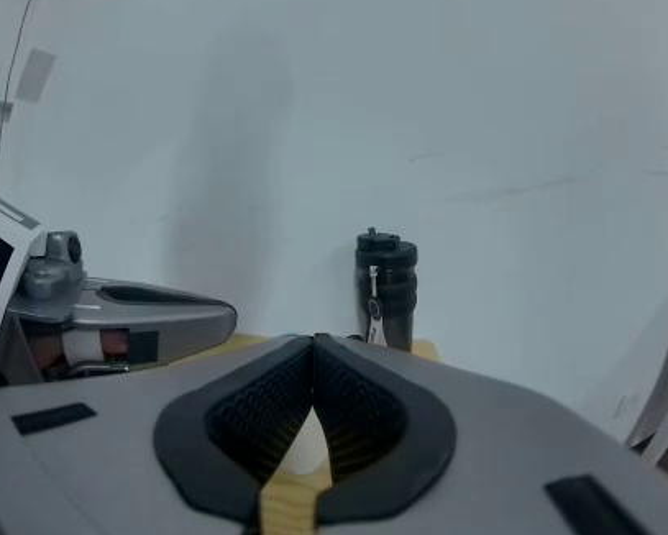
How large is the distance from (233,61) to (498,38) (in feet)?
1.514

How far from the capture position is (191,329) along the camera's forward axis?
0.136 meters

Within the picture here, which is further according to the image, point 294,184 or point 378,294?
point 294,184

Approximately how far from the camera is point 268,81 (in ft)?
1.080

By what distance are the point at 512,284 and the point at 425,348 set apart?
0.585 feet

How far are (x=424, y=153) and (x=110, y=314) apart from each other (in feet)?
1.299

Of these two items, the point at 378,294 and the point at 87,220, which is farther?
the point at 87,220

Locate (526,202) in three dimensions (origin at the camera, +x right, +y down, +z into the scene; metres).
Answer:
(0.307, -0.089, 0.335)

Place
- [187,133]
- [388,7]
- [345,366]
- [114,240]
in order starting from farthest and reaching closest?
[114,240], [187,133], [388,7], [345,366]

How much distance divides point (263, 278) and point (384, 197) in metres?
0.251

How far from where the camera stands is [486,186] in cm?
33.7

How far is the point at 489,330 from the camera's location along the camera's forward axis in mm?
406

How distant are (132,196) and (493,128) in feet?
2.332

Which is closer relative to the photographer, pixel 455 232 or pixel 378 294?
pixel 378 294

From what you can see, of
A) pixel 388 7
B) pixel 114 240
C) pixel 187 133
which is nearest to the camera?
pixel 388 7

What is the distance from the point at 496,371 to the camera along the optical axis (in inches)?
16.85

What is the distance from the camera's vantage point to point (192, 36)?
310 mm

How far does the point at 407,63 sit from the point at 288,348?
41.5 centimetres

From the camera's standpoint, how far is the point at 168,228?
441mm

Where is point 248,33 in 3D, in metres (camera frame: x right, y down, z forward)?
(-0.149, -0.409, 0.302)

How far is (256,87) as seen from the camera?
0.335 m

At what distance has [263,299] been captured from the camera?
1.479ft

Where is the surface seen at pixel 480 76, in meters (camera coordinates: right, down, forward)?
(0.236, -0.282, 0.284)
